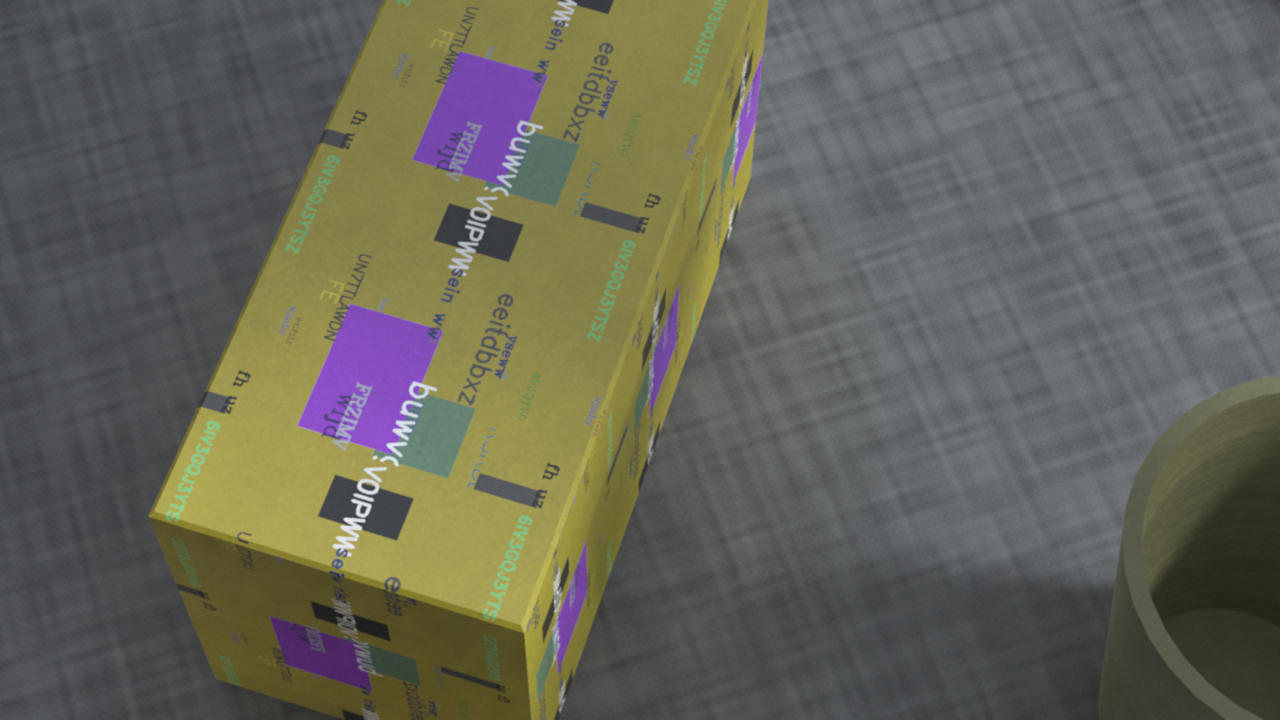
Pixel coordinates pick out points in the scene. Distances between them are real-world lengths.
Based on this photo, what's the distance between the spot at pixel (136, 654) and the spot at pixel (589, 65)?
Looks like 13.8 cm.
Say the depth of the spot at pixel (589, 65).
I'd say 41.7 cm.
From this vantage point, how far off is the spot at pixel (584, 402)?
Roughly 38.8 cm from the viewpoint.
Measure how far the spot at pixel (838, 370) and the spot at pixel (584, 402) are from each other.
They're about 10.1 cm apart.
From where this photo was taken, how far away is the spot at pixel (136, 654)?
Approximately 44.7 cm.
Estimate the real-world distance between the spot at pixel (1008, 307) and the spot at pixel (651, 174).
Roughly 10.6 cm in a straight line.
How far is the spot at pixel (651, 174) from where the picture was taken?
Roughly 40.7 cm.
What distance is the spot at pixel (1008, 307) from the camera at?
I'd estimate 48.3 cm.
